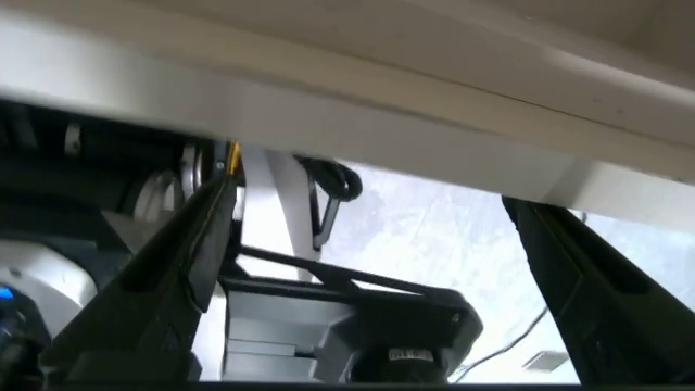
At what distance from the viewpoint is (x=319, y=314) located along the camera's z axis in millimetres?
289

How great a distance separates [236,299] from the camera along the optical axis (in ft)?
0.905

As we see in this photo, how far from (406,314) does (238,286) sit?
140mm

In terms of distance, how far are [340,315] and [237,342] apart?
0.088 m

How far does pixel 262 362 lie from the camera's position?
304 millimetres

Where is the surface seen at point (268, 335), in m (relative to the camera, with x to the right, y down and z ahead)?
(-0.063, 0.116, 0.292)

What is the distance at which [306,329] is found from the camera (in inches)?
11.54

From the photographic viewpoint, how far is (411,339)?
300mm

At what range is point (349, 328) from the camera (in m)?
0.293

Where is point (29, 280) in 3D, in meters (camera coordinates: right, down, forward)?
(-0.245, 0.067, 0.275)

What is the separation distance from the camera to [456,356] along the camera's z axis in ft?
1.029

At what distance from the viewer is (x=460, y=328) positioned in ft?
1.006

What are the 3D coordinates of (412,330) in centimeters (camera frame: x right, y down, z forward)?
(5.6, 11.5, 29.9)

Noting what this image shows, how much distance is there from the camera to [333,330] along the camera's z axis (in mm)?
294
